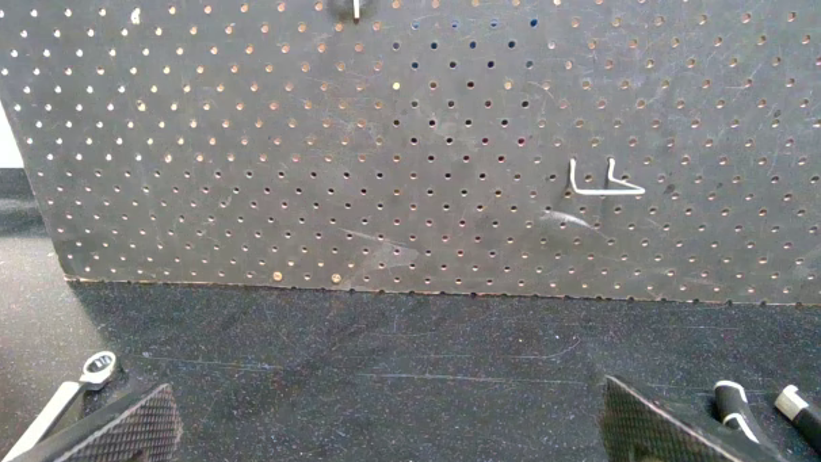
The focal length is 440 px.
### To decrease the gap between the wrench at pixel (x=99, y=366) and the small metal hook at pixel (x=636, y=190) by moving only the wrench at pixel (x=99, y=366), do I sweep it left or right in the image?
right

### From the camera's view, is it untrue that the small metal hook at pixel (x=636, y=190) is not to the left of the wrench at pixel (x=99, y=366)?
no

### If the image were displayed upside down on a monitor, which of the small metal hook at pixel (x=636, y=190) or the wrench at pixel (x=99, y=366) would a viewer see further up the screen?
the wrench

